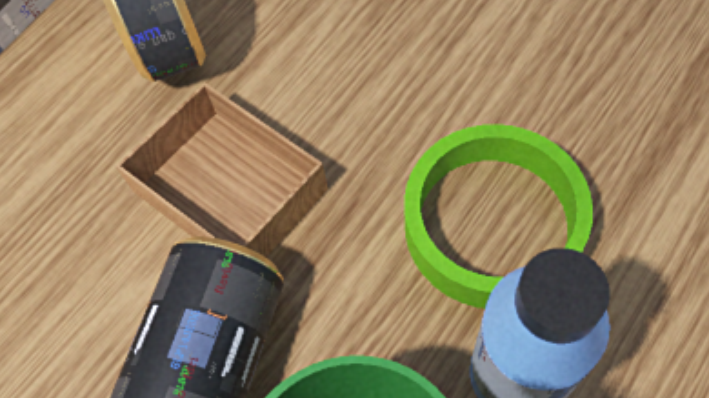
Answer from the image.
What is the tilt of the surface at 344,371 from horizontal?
85°

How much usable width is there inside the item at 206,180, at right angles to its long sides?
6 centimetres

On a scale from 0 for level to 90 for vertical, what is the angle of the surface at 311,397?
86°

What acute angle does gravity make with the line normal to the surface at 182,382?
17°

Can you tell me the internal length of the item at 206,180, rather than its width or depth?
8 centimetres

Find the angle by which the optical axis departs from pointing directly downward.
27°

